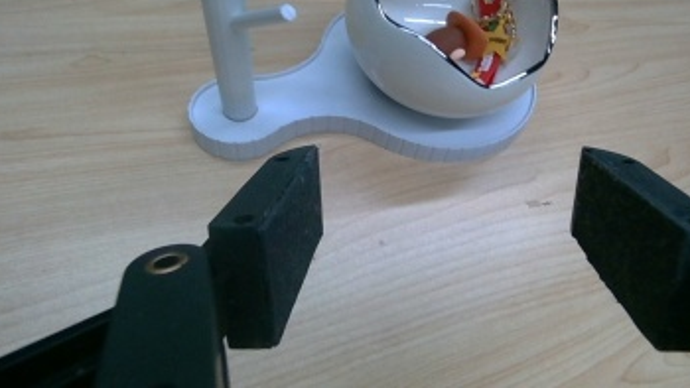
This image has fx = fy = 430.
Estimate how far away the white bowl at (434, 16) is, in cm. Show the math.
Real span ~ 13.4 cm
Edge pixels: (348, 10), (556, 25)
Span in the image = sqrt((556 - 348)**2 + (25 - 10)**2) = 209 px
Depth = focal length * real span / span in the image = 430 * 13.4 / 209 = 27.6 cm
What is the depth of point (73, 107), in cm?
25.6
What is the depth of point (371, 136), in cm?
28.4
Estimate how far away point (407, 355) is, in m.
0.211
